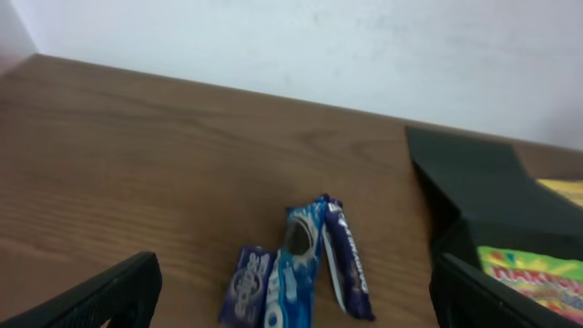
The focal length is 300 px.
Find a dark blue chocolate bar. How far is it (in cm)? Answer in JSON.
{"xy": [241, 311], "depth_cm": 27.8}
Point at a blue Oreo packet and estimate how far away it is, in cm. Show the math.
Location: (292, 277)
Opposite edges: (275, 259), (318, 265)
Size in the image = √((318 − 275)² + (265 − 259)²) = 43 px
Actual size ≈ 4.5 cm
Distance = focal length × actual size ÷ size in the image = 300 × 4.5 ÷ 43 = 31.4 cm
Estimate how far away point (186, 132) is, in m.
0.457
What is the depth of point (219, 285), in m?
0.313
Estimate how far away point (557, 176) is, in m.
0.495
